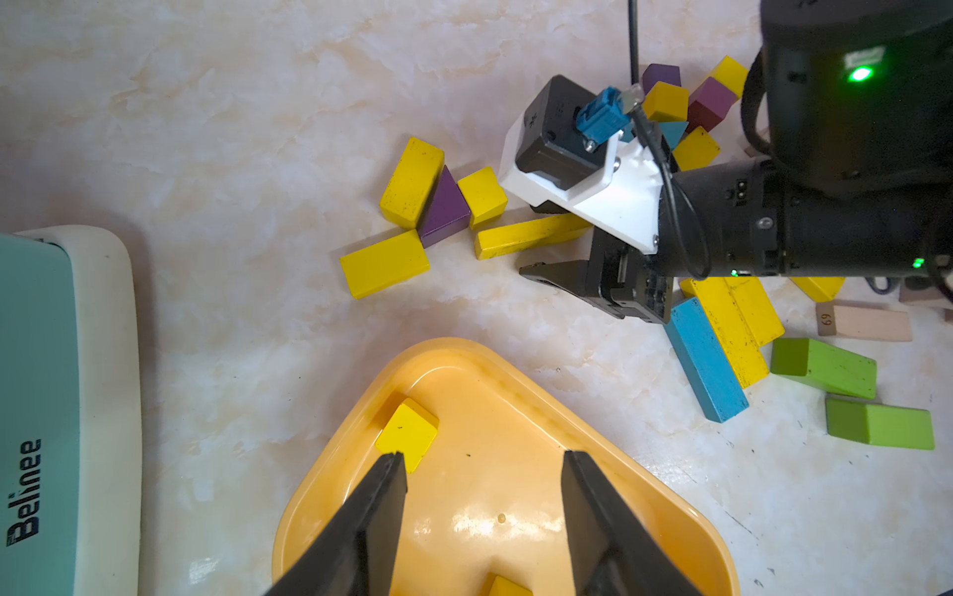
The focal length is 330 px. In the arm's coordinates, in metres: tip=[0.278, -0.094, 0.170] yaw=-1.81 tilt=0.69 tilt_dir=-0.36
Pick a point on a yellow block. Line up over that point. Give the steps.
Yellow block: pixel (385, 263)
Going straight down, the gripper lands at: (459, 405)
Offset right in the picture ≈ -0.056 m
Offset up in the picture ≈ 0.096 m
Picture right, in the arm's axes = (cos(yaw), sin(yaw)) = (cos(-1.81), sin(-1.81)) = (-0.237, -0.972)
Picture up, in the arm's axes = (-sin(yaw), cos(yaw)) = (0.972, -0.237)
Move = offset right * picture right + offset up * picture up = -0.056 * (-0.237, -0.972) + 0.096 * (0.972, -0.237) = (0.107, 0.032) m
Target = tip + move = (0.278, -0.094) + (0.107, 0.032) = (0.385, -0.062) m
Length of the move = sqrt(0.107^2 + 0.032^2) = 0.112 m
Lined up already (within 0.02 m)? 0.112 >= 0.02, so no
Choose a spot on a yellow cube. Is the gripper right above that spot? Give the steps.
Yellow cube: pixel (408, 433)
Going straight down, the gripper lands at: (459, 405)
Offset right in the picture ≈ -0.033 m
Offset up in the picture ≈ -0.012 m
Picture right, in the arm's axes = (cos(yaw), sin(yaw)) = (cos(-1.81), sin(-1.81)) = (-0.237, -0.972)
Picture up, in the arm's axes = (-sin(yaw), cos(yaw)) = (0.972, -0.237)
Move = offset right * picture right + offset up * picture up = -0.033 * (-0.237, -0.972) + (-0.012) * (0.972, -0.237) = (-0.004, 0.035) m
Target = tip + move = (0.278, -0.094) + (-0.004, 0.035) = (0.274, -0.059) m
Length of the move = sqrt((-0.004)^2 + 0.035^2) = 0.035 m
Lined up (within 0.02 m)? 0.035 >= 0.02, so no
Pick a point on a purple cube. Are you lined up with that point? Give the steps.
Purple cube: pixel (666, 73)
Going straight down, the gripper lands at: (459, 405)
Offset right in the picture ≈ 0.187 m
Offset up in the picture ≈ 0.272 m
Picture right, in the arm's axes = (cos(yaw), sin(yaw)) = (cos(-1.81), sin(-1.81)) = (-0.237, -0.972)
Picture up, in the arm's axes = (-sin(yaw), cos(yaw)) = (0.972, -0.237)
Move = offset right * picture right + offset up * picture up = 0.187 * (-0.237, -0.972) + 0.272 * (0.972, -0.237) = (0.220, -0.246) m
Target = tip + move = (0.278, -0.094) + (0.220, -0.246) = (0.498, -0.340) m
Length of the move = sqrt(0.220^2 + (-0.246)^2) = 0.330 m
Lined up (within 0.02 m)? 0.330 >= 0.02, so no
